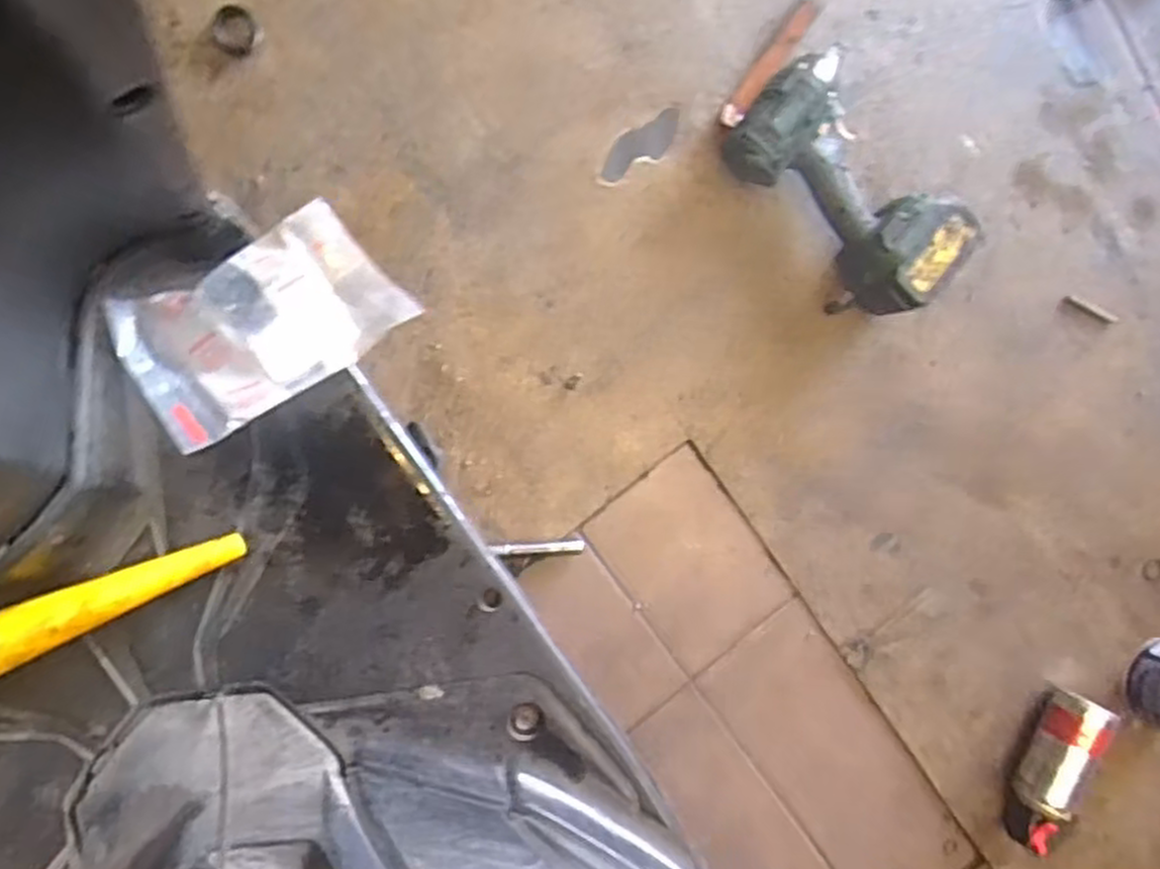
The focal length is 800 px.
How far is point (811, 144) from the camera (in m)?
0.745
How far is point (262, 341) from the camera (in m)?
0.414
